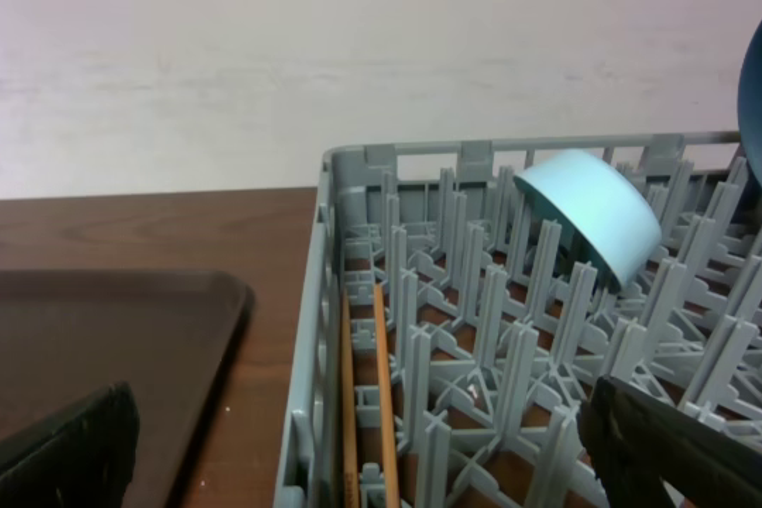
The camera is separated from the grey plastic lattice rack @ [706, 373] by 24.3 cm.
With the gripper as reference, the grey plastic lattice rack @ [706, 373] sits to the right.
